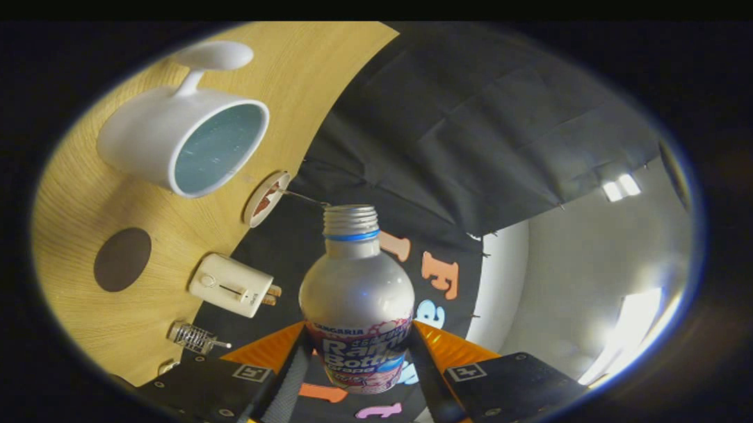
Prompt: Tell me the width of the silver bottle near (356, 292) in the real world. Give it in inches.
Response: roughly 2.4 inches

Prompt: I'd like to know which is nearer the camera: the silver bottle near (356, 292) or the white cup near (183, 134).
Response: The closer one is the white cup.

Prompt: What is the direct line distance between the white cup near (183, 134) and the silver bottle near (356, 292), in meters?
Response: Roughly 0.108 meters.

